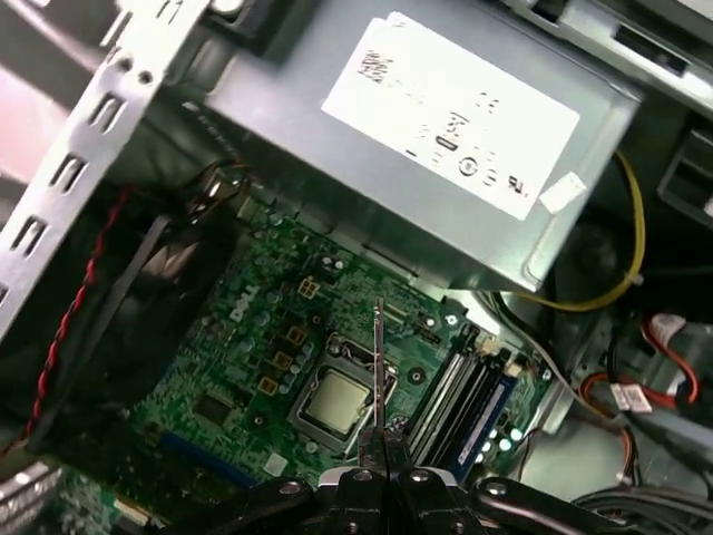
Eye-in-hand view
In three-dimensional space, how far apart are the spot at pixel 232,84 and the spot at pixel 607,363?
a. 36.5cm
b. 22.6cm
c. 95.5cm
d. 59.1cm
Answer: b
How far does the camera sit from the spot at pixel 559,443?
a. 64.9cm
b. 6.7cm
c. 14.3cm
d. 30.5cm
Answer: d
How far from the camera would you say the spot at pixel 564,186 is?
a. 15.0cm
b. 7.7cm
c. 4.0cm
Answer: a
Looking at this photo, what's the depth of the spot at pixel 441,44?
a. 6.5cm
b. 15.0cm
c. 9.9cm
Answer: b
